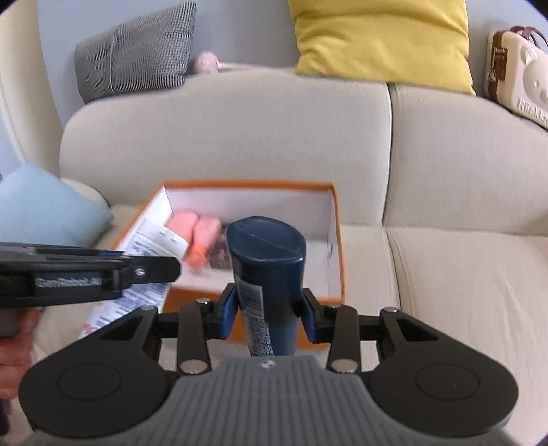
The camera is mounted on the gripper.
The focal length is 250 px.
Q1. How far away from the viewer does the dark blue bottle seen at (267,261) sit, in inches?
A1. 3.6 in

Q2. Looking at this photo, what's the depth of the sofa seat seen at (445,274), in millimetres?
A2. 364 mm

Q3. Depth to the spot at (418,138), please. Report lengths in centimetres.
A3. 42.1 cm

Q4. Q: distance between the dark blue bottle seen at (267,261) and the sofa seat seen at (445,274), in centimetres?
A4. 40.9 cm

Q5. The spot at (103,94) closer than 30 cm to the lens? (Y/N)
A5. N

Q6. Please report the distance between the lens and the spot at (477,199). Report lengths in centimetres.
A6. 43.1 cm

